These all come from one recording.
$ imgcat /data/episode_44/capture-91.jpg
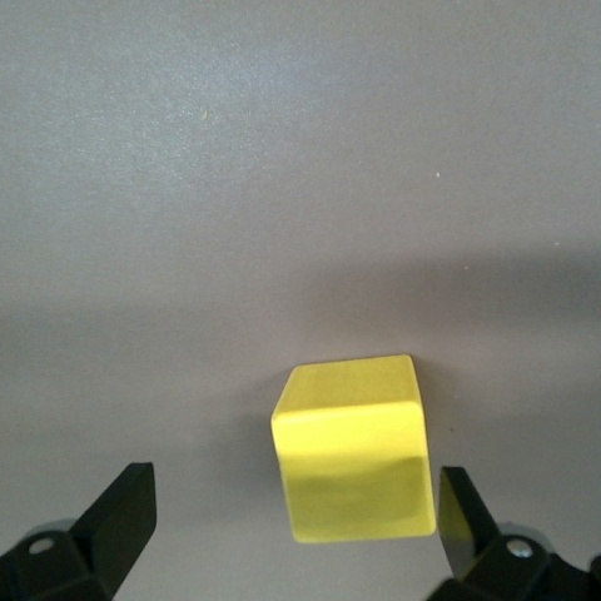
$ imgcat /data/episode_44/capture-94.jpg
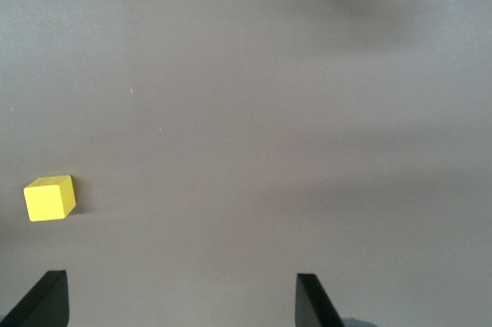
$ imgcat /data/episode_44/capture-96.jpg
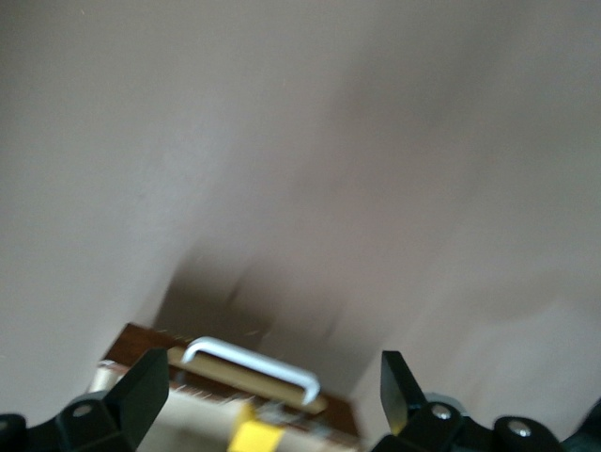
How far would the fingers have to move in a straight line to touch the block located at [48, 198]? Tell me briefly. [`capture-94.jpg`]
I estimate 0.412 meters.
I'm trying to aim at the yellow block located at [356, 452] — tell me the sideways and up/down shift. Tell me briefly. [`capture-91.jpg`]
It needs 0.018 meters to the right and 0.015 meters up.
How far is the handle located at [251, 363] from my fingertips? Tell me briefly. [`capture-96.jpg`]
It measures 0.289 meters.
